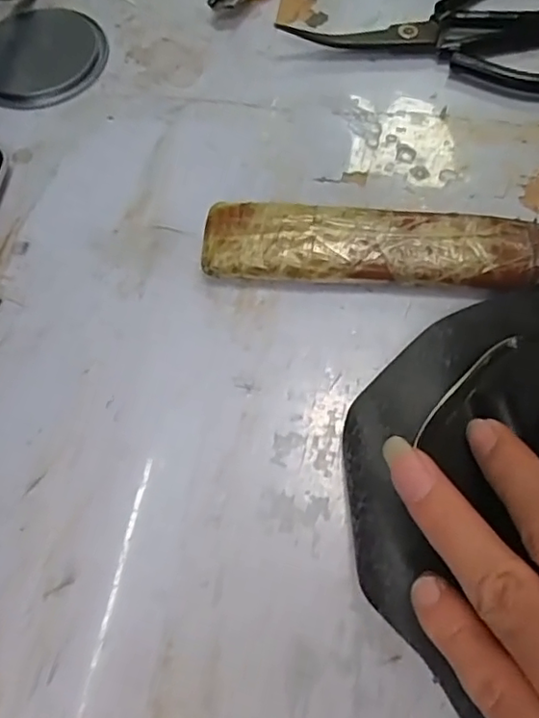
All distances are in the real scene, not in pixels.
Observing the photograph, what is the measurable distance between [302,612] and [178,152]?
0.232m

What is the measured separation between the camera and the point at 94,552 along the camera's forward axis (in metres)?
0.240

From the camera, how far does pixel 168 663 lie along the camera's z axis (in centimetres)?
22.6

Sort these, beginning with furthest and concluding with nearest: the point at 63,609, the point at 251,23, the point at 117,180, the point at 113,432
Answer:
the point at 251,23
the point at 117,180
the point at 113,432
the point at 63,609

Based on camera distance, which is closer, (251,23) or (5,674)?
(5,674)

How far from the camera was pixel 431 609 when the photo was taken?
18.8cm

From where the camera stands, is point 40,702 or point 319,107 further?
point 319,107

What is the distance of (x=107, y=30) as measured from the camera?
0.360 m

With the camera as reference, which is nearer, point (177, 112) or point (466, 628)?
point (466, 628)

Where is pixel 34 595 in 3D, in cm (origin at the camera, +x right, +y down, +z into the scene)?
(-9.0, 9.0, 23.5)

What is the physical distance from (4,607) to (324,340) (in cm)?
16.7

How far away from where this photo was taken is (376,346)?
26.8 cm

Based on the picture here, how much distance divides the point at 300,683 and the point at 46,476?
12.9 cm

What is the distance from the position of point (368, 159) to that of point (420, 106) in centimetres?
5.4

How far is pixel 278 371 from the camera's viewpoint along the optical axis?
0.869 ft

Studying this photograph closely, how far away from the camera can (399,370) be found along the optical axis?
0.252 meters

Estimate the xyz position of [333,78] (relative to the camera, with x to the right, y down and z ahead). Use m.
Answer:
(0.038, -0.165, 0.337)

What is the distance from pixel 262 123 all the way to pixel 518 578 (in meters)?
0.258

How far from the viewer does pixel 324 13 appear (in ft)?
1.169

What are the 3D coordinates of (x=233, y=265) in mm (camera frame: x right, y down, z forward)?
(-17, -44, 273)

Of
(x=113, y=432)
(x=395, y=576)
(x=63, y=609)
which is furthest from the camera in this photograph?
(x=113, y=432)

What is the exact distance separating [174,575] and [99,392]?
8.5 centimetres

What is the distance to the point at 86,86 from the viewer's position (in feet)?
1.115
